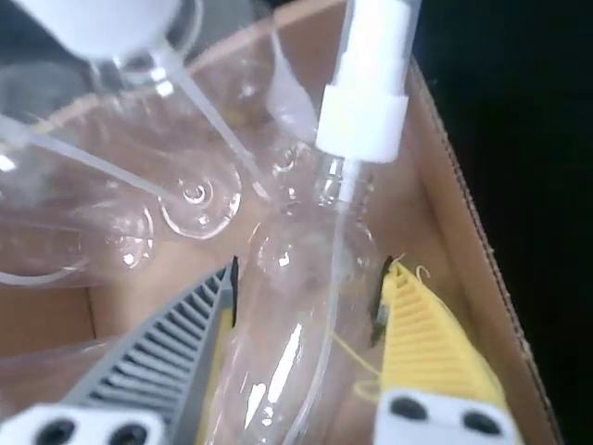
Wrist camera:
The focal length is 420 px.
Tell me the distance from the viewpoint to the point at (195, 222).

180 mm

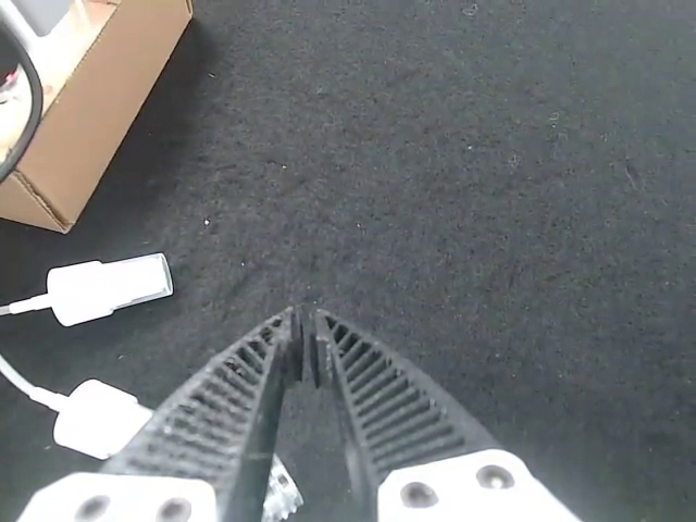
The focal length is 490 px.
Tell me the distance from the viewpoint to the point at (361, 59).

310 mm

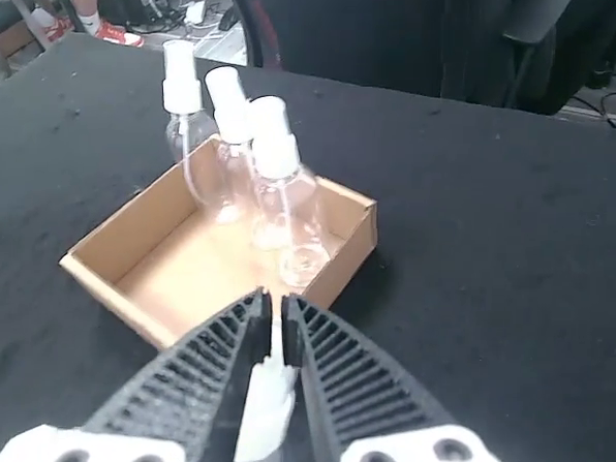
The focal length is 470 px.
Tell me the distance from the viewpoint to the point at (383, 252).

321 mm

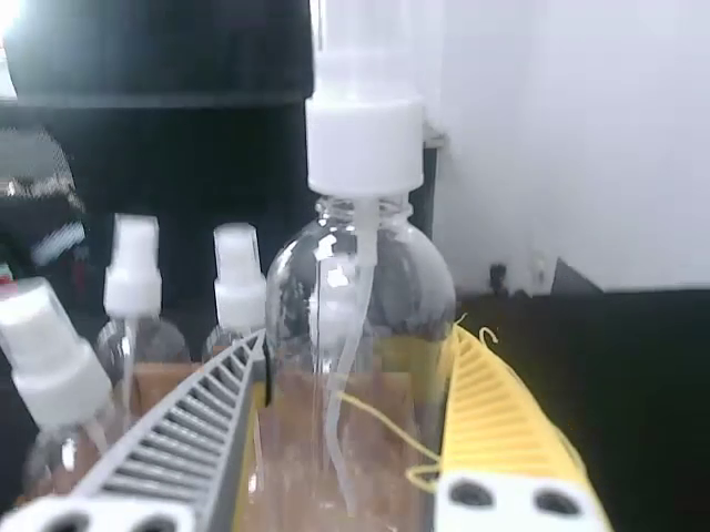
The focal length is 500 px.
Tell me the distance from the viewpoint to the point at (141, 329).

225 mm

